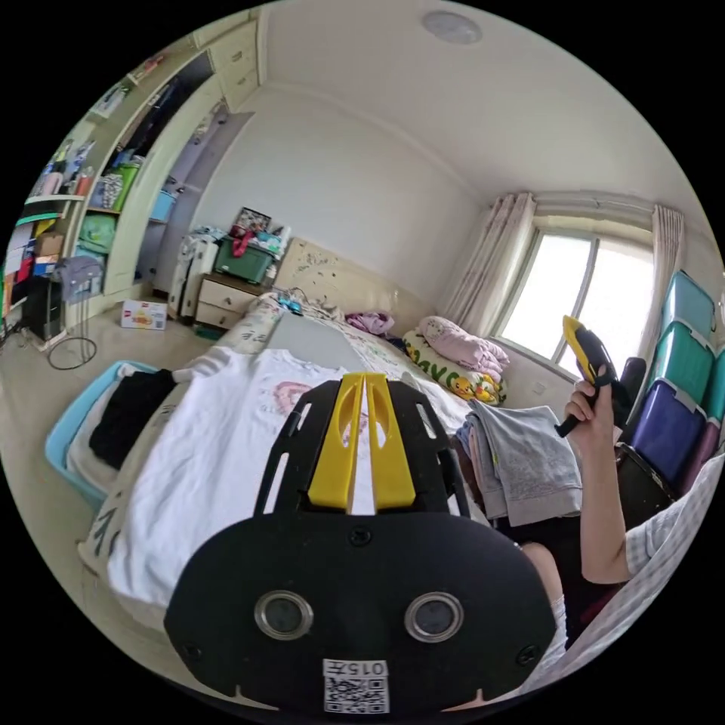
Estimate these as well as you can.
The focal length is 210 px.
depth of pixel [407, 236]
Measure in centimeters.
241.6 cm.
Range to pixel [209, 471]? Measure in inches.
9.6 in.
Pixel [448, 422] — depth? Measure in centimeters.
81.6 cm.
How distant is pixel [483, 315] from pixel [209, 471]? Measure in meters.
2.590 m.
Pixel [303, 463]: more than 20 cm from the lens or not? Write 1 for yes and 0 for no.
0
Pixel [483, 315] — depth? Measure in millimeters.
2140 mm.
